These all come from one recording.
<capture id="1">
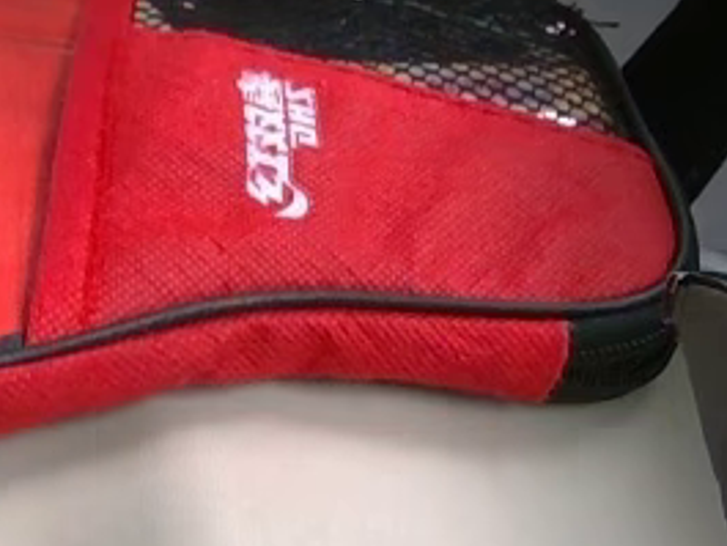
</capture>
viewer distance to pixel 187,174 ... 19.6 cm.
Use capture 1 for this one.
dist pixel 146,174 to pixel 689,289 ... 11.3 cm.
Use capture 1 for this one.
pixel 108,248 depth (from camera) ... 18.4 cm.
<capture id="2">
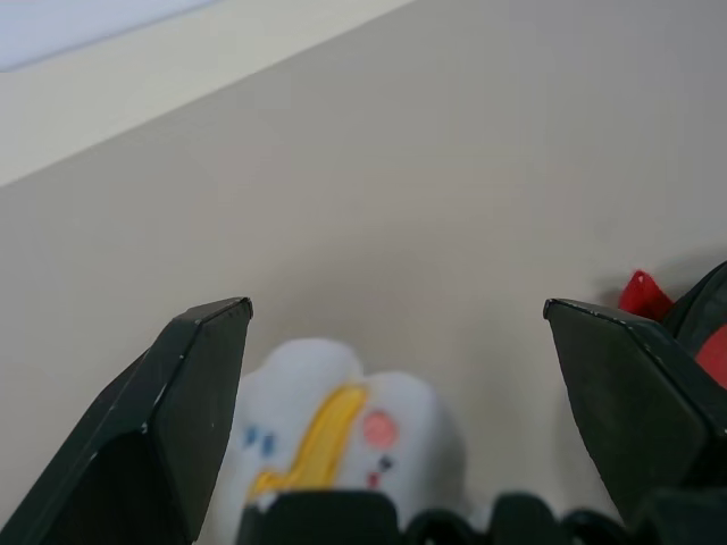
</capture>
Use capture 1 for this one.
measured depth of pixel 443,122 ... 22.4 cm.
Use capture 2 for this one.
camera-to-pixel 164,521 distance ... 6.3 cm.
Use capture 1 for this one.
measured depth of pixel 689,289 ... 10.9 cm.
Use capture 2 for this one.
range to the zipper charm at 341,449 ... 10.7 cm.
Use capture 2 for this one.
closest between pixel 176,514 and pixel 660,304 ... Pixel 176,514.
